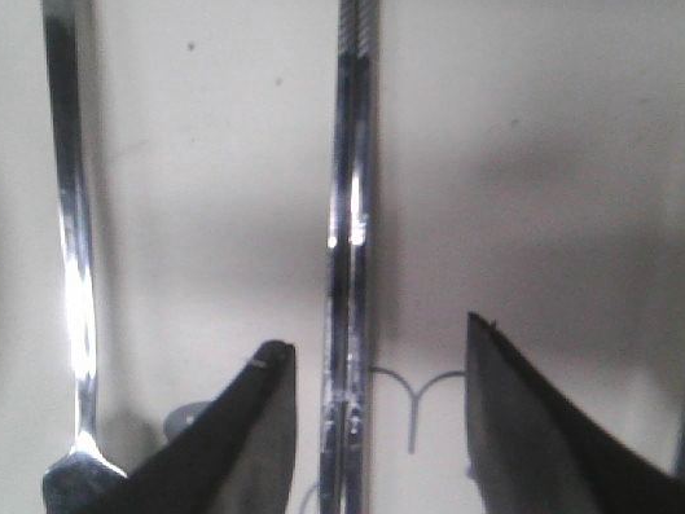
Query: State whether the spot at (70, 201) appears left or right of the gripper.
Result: left
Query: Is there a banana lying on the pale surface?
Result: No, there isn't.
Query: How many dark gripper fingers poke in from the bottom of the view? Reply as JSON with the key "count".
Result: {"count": 2}
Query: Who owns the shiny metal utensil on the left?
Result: Can't tell from the photo.
